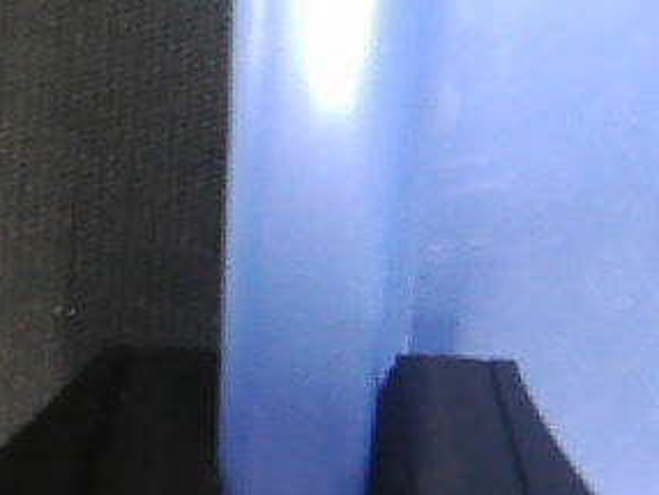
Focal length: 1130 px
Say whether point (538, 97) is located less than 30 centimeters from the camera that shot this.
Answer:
Yes
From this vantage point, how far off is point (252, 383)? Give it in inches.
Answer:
3.9
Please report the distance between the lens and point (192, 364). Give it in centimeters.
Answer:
10.5
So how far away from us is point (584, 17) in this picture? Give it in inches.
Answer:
5.4
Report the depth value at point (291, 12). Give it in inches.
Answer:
3.9
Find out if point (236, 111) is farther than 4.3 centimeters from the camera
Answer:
Yes
